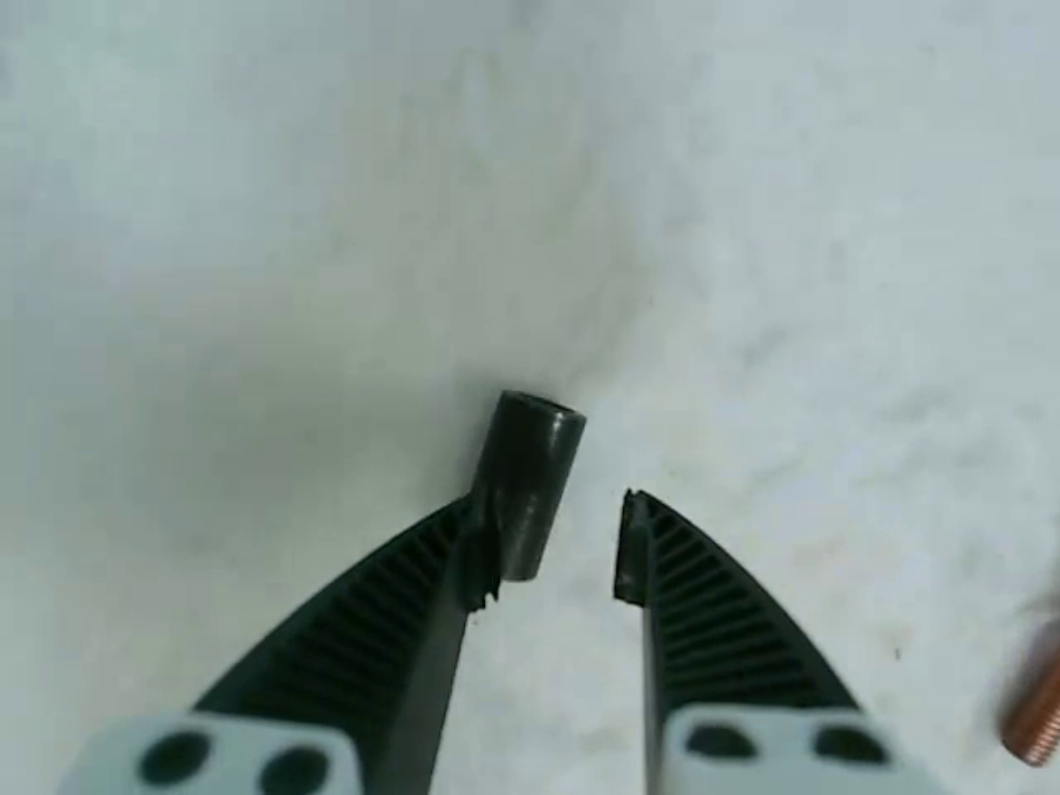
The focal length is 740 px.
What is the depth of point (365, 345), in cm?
15.4
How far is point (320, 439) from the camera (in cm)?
15.5
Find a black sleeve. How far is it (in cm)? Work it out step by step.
Pixel: (530, 481)
Endpoints: (477, 473), (560, 501)
Apparent span = sqrt((560 - 477)**2 + (501 - 473)**2) = 88 px
Real span ~ 1.7 cm
Depth = focal length * real span / apparent span = 740 * 1.7 / 88 = 14.3 cm
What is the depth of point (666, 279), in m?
0.157
